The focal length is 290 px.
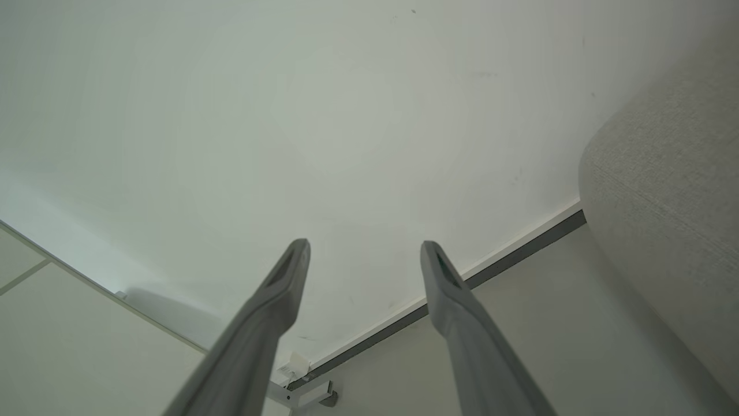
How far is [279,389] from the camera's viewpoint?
0.92 m

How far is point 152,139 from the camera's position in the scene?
63.6 cm

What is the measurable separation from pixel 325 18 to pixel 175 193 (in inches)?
21.67

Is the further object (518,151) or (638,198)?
(518,151)

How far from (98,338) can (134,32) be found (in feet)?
2.36

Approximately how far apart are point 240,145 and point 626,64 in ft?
2.51

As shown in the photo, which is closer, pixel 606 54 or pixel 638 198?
pixel 638 198

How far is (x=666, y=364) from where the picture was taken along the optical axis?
1.292 feet

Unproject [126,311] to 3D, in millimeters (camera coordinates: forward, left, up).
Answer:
(764, 674, -228)

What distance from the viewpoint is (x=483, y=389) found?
0.06 m

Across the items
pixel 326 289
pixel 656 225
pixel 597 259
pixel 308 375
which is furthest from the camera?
pixel 308 375

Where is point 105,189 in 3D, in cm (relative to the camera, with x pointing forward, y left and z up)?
(72.1, 69.3, 10.5)

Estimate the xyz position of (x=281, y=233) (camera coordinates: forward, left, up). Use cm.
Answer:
(75.0, 23.2, -1.0)

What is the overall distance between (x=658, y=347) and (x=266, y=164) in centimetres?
79.7

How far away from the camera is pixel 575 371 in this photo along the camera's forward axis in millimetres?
482

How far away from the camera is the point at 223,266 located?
0.84m

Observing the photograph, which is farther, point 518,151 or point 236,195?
point 236,195

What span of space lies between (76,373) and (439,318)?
0.93m

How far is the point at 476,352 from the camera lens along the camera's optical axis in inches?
2.63

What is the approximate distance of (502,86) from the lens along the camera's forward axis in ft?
1.70

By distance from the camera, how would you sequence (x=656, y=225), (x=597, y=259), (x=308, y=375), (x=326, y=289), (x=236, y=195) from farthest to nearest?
(x=308, y=375) > (x=326, y=289) > (x=236, y=195) > (x=597, y=259) > (x=656, y=225)

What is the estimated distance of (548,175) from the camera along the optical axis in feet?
1.97

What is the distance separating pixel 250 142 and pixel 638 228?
0.66 meters
